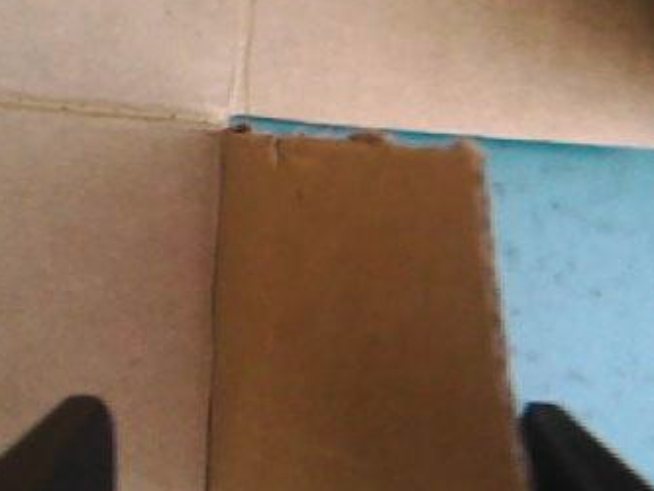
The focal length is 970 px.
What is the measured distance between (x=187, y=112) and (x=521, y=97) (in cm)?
7.0

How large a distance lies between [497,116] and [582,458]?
10.3 centimetres

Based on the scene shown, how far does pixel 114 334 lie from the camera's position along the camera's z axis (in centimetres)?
16.8

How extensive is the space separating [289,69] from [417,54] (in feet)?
0.09

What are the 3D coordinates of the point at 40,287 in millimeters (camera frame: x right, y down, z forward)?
(-47, 7, 159)

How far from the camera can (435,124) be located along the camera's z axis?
0.618 ft

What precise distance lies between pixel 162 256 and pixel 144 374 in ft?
0.07

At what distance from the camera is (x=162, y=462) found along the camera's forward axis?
173 millimetres

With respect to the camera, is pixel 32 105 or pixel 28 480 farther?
pixel 32 105

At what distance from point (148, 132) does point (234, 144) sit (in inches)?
0.59

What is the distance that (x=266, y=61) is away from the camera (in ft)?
0.57

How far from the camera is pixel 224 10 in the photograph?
17.0 centimetres

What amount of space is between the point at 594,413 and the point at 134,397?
0.324 feet

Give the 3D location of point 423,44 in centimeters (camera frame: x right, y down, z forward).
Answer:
(1.9, -3.9, 18.7)

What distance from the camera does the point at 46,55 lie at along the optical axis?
15.7 centimetres

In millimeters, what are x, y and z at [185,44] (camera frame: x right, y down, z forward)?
(-25, -35, 167)

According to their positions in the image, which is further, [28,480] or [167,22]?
[167,22]

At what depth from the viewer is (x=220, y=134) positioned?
170mm

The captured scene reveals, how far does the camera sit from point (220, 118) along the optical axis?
0.17 m

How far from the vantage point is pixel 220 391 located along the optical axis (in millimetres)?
174
